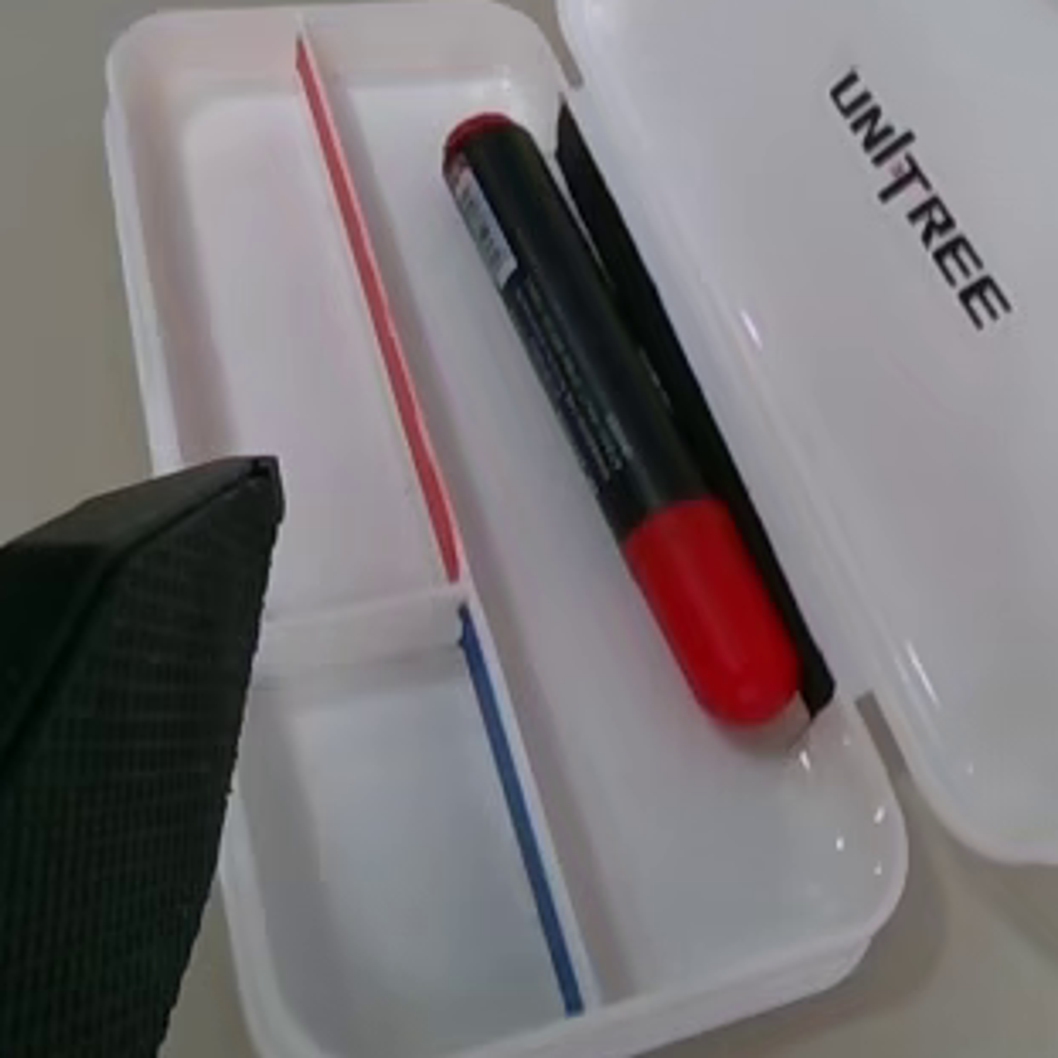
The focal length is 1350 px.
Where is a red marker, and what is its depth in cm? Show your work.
Location: (682, 542)
Endpoints: (571, 443), (663, 398)
Size in the image = sqrt((663 - 571)^2 + (443 - 398)^2) = 102 px
Actual size: about 1.6 cm
Depth = focal length * actual size / size in the image = 1350 * 1.6 / 102 = 21.2 cm
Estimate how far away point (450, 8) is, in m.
0.265
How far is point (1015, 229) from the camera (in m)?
0.181
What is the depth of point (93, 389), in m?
0.217
